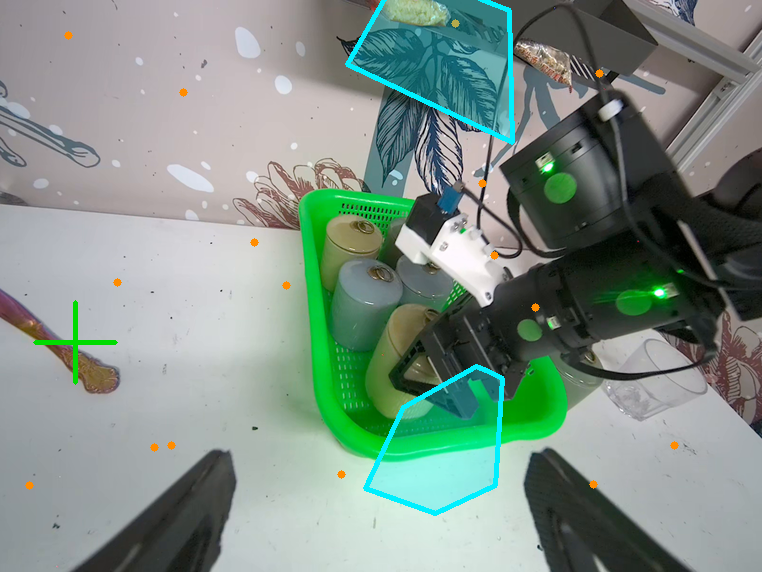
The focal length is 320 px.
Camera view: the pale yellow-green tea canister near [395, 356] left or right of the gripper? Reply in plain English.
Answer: Right!
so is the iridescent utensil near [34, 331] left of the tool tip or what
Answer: Yep.
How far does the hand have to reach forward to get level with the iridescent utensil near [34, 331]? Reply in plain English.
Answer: 206 mm from the fingertips.
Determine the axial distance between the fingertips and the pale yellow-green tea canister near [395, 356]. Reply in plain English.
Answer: Something like 162 mm.
